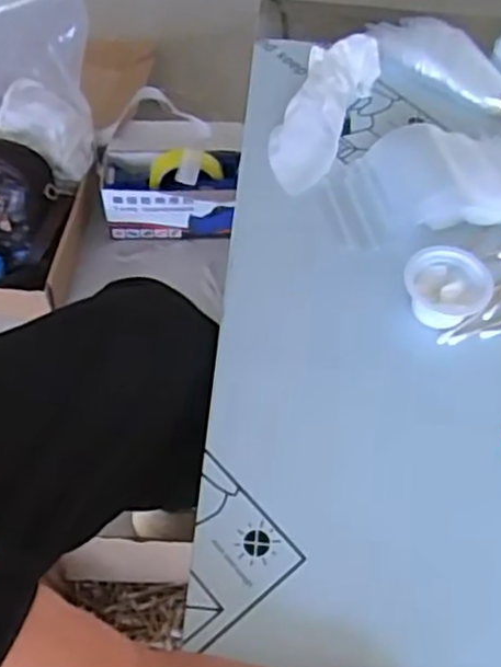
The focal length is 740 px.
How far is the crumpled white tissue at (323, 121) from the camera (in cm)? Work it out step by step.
Edges: (367, 33), (285, 192)
True size ≈ 13.4 cm
Apparent size = √((367 - 285)² + (192 - 33)²) = 179 px
Depth = focal length × true size / apparent size = 740 × 13.4 / 179 = 55.4 cm
